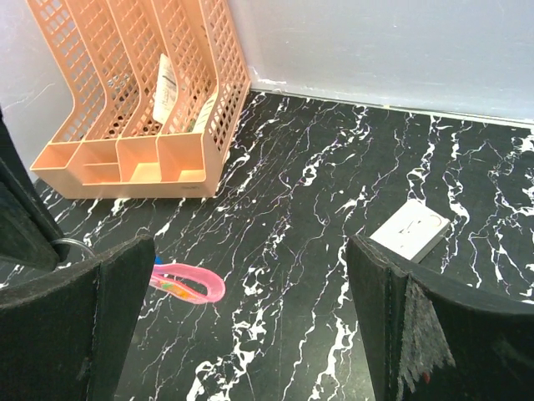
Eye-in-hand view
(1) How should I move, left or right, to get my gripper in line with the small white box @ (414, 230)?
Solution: Right.
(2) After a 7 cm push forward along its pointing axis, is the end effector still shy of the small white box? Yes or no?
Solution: Yes.
